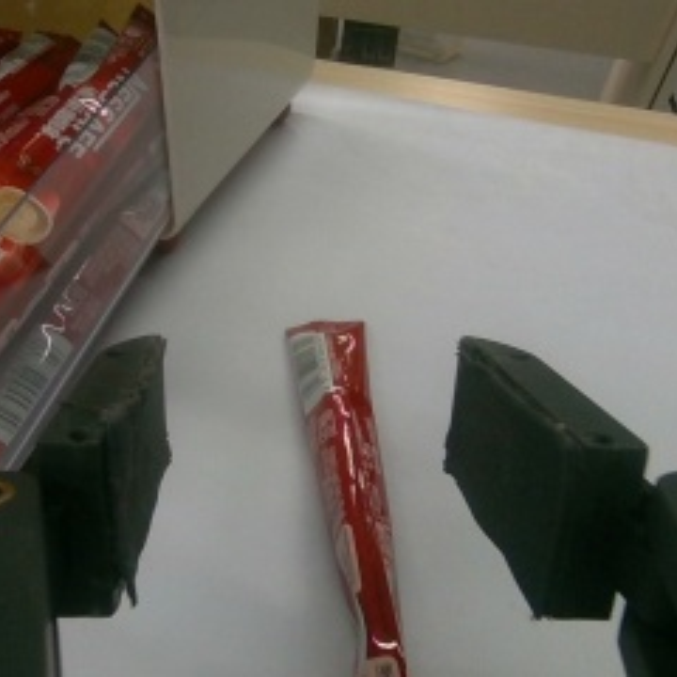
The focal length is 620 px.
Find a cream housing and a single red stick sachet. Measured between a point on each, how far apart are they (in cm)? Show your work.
Cream housing: at (235, 71), depth ≈ 22.7 cm
Single red stick sachet: at (348, 495), depth ≈ 14.3 cm
Gap across the image ≈ 13.8 cm
Depth gap = 22.7 - 14.3 = 8.4 cm
Total distance = √(gap across the image² + depth gap²) = √(13.8² + 8.4²) = 16.2 cm
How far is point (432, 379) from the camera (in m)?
0.198
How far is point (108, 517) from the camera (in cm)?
7.5
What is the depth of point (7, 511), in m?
0.066
